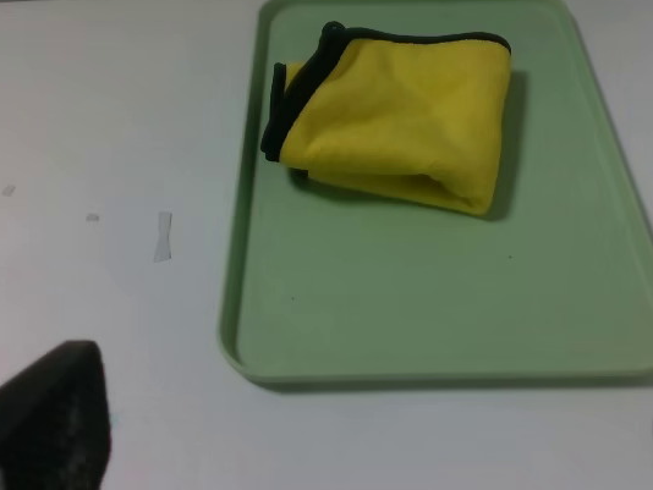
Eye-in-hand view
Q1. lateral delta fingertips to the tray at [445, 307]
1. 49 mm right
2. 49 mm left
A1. 1

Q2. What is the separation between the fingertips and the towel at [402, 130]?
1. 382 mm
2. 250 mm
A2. 1

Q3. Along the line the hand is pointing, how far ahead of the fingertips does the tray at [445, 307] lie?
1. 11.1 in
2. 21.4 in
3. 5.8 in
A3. 1

